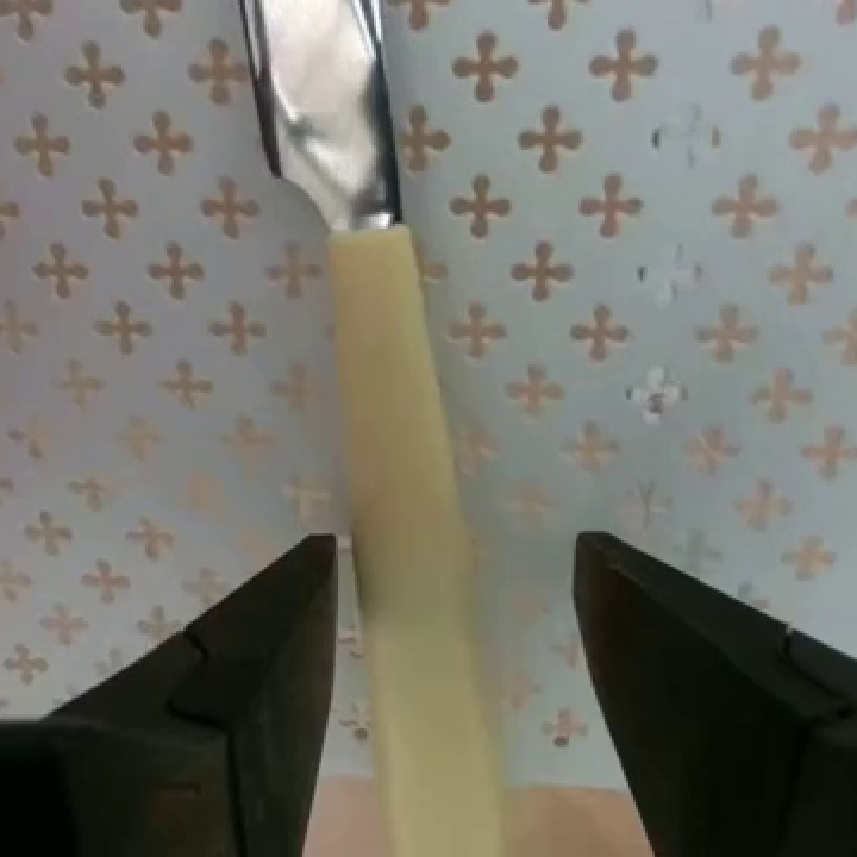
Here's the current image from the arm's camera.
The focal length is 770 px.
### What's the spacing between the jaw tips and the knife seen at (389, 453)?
1.9 cm.

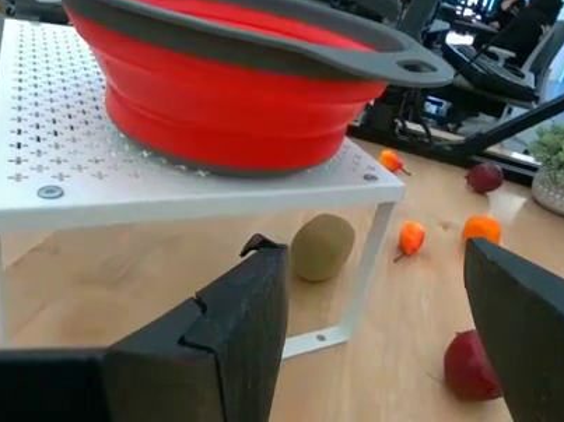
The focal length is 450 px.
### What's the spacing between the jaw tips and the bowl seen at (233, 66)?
10.5 cm.

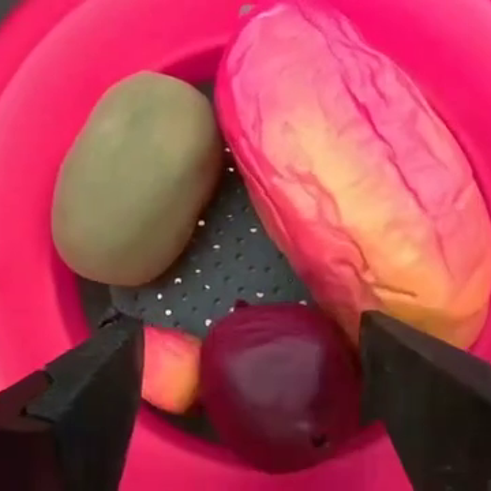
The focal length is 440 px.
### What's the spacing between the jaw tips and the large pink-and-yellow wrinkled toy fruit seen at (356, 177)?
4.6 cm.

